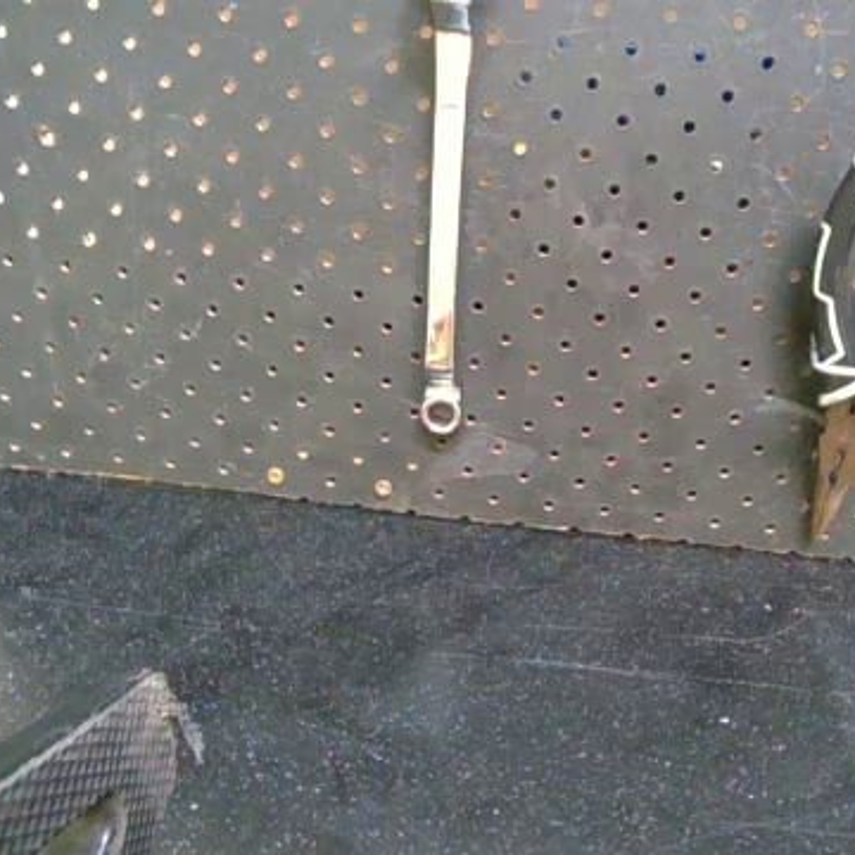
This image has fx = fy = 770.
pointing at the pegboard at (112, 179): required horizontal and vertical move
Round it.
Answer: The move is 19 centimetres to the left and 2 centimetres up.
Euclidean distance, fingertips → the wrench? Round it.
Answer: It measures 25 centimetres.
Given the gripper's current pointing direction, how far ahead of the fingertips is the pegboard? Round it.
Answer: 25 centimetres.
